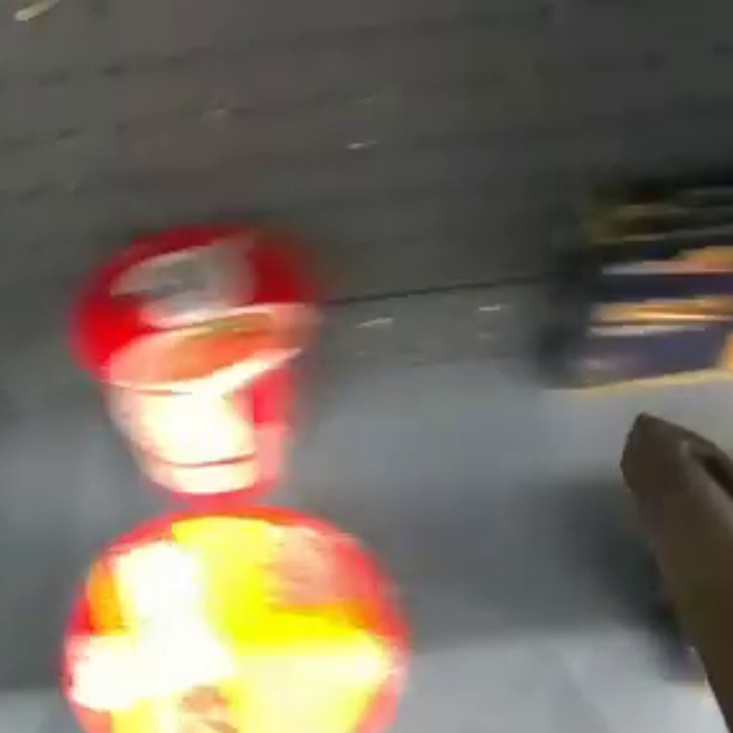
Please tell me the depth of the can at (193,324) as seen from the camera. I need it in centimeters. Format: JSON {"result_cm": 39.7}
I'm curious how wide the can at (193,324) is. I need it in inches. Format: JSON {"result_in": 3.8}
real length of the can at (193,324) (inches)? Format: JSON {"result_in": 5.3}
